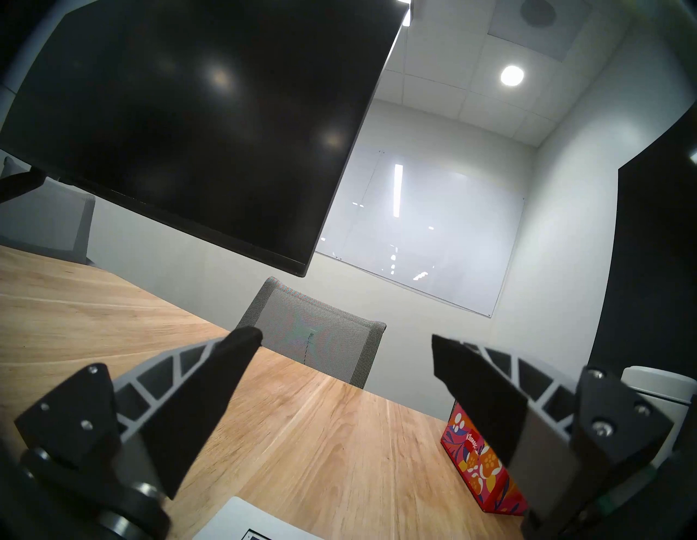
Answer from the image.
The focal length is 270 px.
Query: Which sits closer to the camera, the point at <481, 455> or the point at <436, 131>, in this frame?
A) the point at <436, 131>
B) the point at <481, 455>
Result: B) the point at <481, 455>
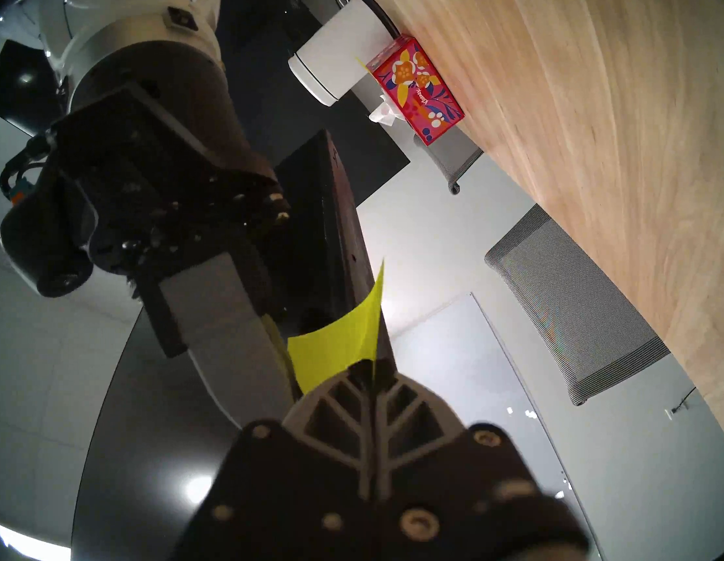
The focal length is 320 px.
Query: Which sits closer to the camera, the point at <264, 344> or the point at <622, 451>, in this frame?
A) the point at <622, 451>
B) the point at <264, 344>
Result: B) the point at <264, 344>
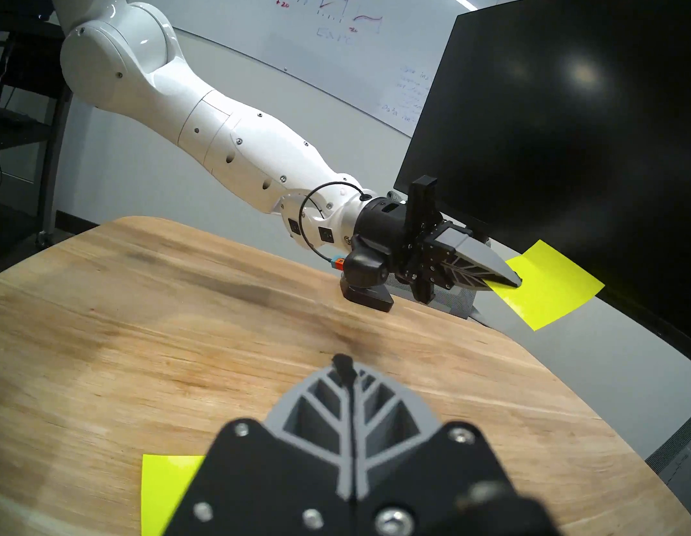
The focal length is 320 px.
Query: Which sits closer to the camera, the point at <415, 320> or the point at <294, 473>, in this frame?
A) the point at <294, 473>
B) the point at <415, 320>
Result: A) the point at <294, 473>
